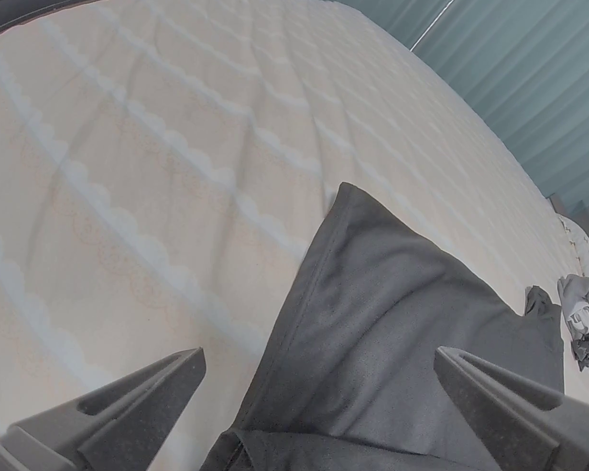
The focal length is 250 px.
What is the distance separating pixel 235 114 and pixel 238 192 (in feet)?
0.31

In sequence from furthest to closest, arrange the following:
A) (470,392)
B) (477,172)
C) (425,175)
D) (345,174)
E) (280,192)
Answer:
(477,172), (425,175), (345,174), (280,192), (470,392)

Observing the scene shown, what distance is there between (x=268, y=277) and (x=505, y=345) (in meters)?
0.32

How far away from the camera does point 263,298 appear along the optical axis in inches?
6.61

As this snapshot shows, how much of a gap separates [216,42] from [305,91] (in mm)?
150

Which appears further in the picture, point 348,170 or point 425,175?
point 425,175

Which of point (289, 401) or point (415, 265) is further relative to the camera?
point (415, 265)

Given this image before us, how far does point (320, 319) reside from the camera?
0.17 metres

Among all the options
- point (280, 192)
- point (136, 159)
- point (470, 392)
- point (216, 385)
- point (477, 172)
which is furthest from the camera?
point (477, 172)

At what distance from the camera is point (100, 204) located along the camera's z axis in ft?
0.48

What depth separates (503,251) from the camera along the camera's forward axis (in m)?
0.37

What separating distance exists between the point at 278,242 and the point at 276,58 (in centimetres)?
29.8

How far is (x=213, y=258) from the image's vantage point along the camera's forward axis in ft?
0.54

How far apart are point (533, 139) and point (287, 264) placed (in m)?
1.76

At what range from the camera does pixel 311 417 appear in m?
0.13

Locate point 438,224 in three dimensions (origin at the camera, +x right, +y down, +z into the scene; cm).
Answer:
(19.2, -1.4, 30.0)

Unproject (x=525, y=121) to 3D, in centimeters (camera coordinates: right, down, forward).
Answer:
(131.9, -67.0, 99.7)

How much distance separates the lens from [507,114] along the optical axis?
40.95 inches

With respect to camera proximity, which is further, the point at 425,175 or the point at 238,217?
the point at 425,175

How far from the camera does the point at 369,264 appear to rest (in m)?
0.20

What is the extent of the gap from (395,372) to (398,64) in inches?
32.55

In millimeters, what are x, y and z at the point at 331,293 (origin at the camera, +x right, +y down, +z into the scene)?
(27, 42, 179)

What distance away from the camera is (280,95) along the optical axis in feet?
0.92
